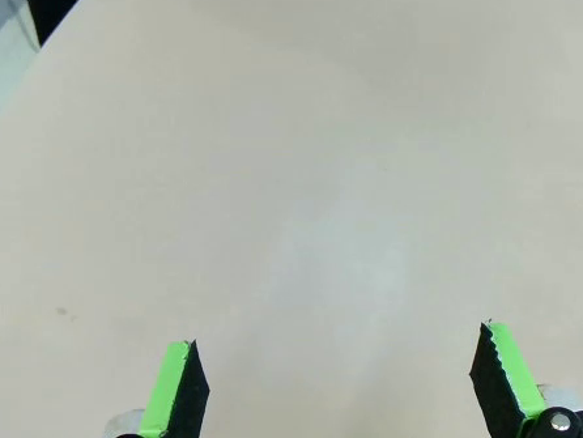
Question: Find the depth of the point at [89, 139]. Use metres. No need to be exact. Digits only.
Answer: 0.39

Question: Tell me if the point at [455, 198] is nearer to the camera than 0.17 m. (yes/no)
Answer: no

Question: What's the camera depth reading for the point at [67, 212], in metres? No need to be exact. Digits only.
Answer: 0.37

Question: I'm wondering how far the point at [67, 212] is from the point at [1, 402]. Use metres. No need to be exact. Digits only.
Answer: 0.17

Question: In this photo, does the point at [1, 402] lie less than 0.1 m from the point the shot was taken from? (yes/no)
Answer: no

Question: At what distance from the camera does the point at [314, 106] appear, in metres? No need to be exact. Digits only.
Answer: 0.39

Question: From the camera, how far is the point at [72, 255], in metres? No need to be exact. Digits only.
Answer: 0.36

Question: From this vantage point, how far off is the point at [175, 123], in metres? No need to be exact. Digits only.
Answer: 0.39

